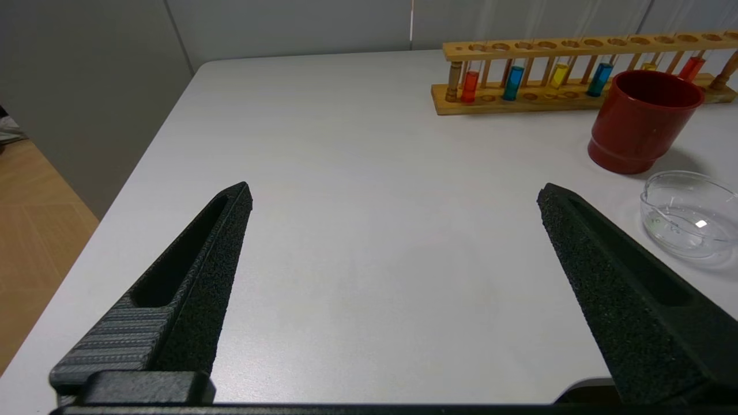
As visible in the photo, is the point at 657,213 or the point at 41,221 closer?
the point at 657,213

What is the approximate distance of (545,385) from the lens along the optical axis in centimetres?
26.5

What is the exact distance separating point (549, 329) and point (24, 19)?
35.01 inches

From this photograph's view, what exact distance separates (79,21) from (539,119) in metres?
0.75

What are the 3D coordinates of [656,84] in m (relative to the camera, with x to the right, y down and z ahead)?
(0.317, -0.131, 0.400)

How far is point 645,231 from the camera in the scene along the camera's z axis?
35.6 cm

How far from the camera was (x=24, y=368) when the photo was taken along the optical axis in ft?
0.95

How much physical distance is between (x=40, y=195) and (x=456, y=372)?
197.4 cm

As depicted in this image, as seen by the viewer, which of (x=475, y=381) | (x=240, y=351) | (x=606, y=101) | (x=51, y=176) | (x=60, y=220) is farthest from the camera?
(x=51, y=176)

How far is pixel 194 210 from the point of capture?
402 millimetres

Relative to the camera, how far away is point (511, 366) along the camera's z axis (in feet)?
0.90

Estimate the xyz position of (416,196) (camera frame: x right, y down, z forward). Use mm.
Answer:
(55, -9, 400)

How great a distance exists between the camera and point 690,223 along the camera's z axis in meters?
0.36

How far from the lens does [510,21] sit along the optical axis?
643 millimetres

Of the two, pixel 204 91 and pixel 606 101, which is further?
pixel 204 91

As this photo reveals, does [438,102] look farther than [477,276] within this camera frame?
Yes

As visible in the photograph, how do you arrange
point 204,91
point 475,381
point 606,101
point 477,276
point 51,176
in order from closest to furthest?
point 475,381 → point 477,276 → point 606,101 → point 204,91 → point 51,176

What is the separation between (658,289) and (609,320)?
0.50 inches

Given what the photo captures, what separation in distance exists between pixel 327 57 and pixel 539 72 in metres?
0.34

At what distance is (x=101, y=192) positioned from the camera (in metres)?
0.94

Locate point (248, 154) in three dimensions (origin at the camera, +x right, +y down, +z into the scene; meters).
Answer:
(-0.146, -0.063, 0.465)

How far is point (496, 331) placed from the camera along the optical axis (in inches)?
11.56

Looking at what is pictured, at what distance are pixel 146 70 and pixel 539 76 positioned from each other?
690mm
